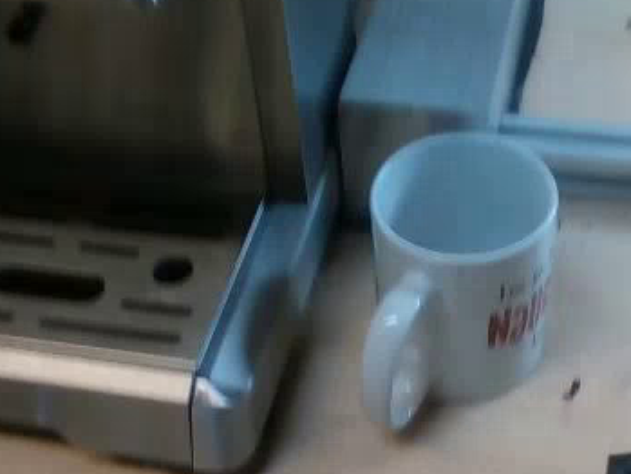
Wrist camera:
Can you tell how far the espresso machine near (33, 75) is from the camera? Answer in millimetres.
534 millimeters
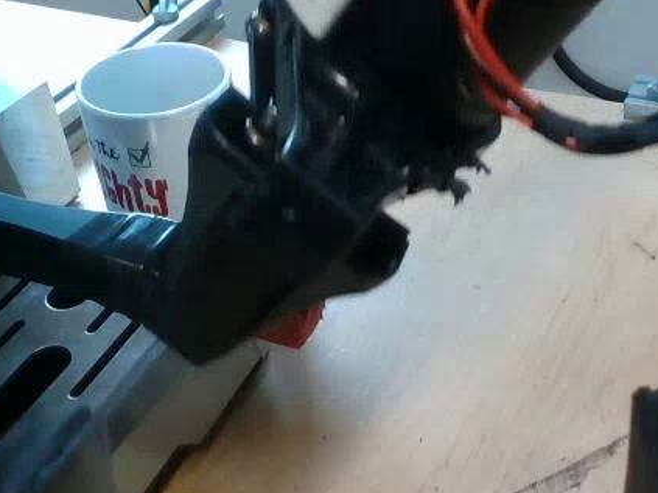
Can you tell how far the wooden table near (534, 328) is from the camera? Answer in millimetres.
465 millimeters
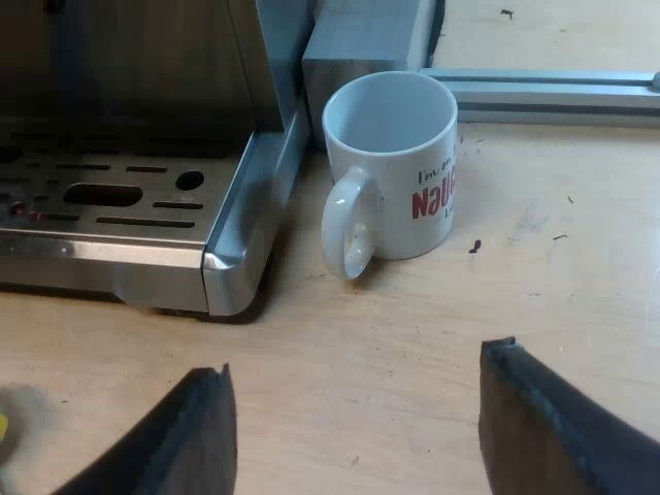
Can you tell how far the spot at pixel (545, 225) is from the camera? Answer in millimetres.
431 millimeters
